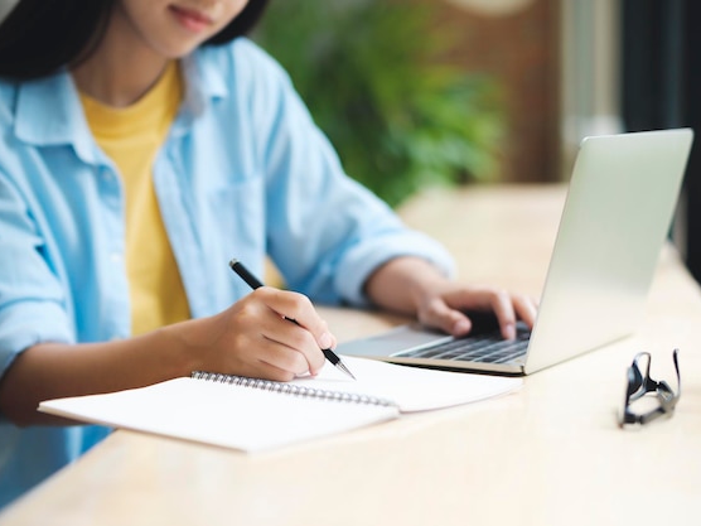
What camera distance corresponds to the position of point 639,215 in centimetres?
106

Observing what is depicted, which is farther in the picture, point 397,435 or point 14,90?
point 14,90

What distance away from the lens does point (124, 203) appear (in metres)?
1.39

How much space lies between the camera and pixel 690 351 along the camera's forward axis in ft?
3.54

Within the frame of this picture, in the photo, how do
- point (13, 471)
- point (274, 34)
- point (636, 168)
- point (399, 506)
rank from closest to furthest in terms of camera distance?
1. point (399, 506)
2. point (636, 168)
3. point (13, 471)
4. point (274, 34)

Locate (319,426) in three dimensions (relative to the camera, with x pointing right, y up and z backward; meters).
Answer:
(-0.02, -0.12, -0.78)

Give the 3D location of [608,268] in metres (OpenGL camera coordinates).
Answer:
(0.26, -0.01, -1.04)

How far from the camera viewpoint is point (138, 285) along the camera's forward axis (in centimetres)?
142

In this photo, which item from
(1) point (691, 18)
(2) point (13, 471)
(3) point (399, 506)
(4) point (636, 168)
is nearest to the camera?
(3) point (399, 506)

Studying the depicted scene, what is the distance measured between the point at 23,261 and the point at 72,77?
0.36m

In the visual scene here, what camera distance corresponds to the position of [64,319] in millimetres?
1152

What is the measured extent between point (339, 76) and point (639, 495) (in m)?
4.34

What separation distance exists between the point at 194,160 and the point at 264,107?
0.54 ft

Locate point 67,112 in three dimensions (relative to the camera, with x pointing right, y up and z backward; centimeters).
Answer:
(-36, 19, -133)

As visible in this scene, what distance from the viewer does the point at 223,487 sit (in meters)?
0.68

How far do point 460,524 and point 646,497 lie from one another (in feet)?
0.42

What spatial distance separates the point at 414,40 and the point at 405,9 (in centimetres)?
17

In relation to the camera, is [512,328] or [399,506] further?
[512,328]

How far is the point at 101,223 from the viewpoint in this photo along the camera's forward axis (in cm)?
135

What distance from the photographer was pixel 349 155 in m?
4.80

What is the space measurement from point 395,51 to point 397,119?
1.16 feet

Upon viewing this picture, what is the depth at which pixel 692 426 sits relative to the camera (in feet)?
2.66

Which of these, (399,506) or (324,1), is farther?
(324,1)
